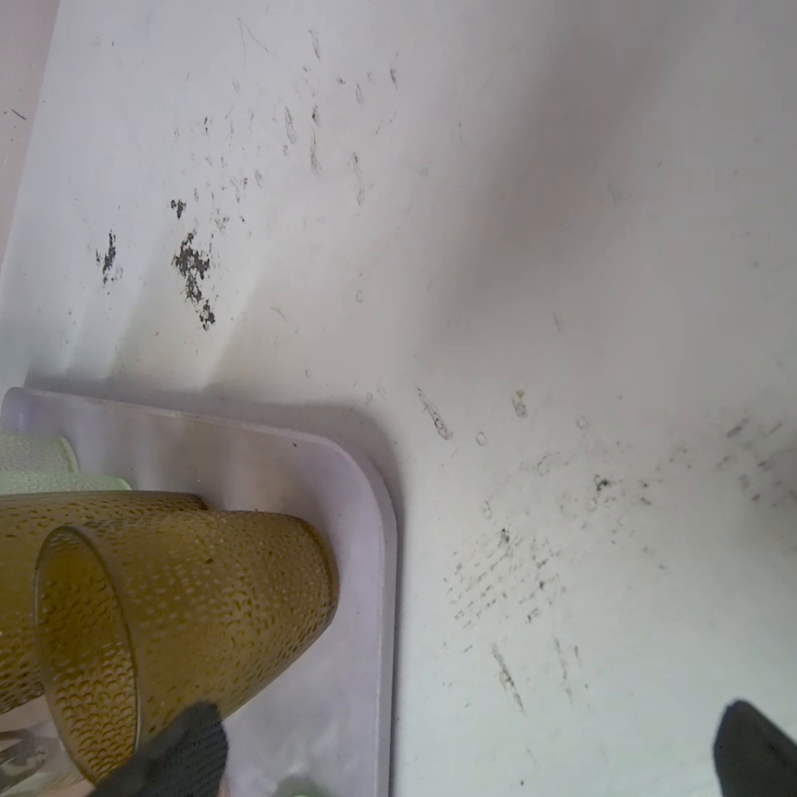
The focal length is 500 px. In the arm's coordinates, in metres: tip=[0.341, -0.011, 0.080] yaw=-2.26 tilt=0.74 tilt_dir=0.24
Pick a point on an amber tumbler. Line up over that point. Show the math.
Amber tumbler: at (182, 604)
Spot straight below the gripper: (597, 612)
Error right in the picture ≈ -0.095 m
Error up in the picture ≈ 0.003 m
Picture right, in the arm's axes = (cos(yaw), sin(yaw)) = (cos(-2.26), sin(-2.26)) = (-0.636, -0.772)
Picture up, in the arm's axes = (-sin(yaw), cos(yaw)) = (0.772, -0.636)
Move = error right * picture right + error up * picture up = -0.095 * (-0.636, -0.772) + 0.003 * (0.772, -0.636) = (0.063, 0.071) m
Target = tip + move = (0.341, -0.011) + (0.063, 0.071) = (0.404, 0.060) m
Distance to move = sqrt(0.063^2 + 0.071^2) = 0.095 m
Lined up before the move (within 0.02 m)? 0.095 >= 0.02, so no
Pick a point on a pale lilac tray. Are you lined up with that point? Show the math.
Pale lilac tray: at (311, 734)
Spot straight below the gripper: (597, 612)
Error right in the picture ≈ -0.125 m
Error up in the picture ≈ -0.077 m
Picture right, in the arm's axes = (cos(yaw), sin(yaw)) = (cos(-2.26), sin(-2.26)) = (-0.636, -0.772)
Picture up, in the arm's axes = (-sin(yaw), cos(yaw)) = (0.772, -0.636)
Move = error right * picture right + error up * picture up = -0.125 * (-0.636, -0.772) + (-0.077) * (0.772, -0.636) = (0.020, 0.145) m
Target = tip + move = (0.341, -0.011) + (0.020, 0.145) = (0.361, 0.134) m
Distance to move = sqrt(0.020^2 + 0.145^2) = 0.146 m
Lined up (within 0.02 m)? 0.146 >= 0.02, so no
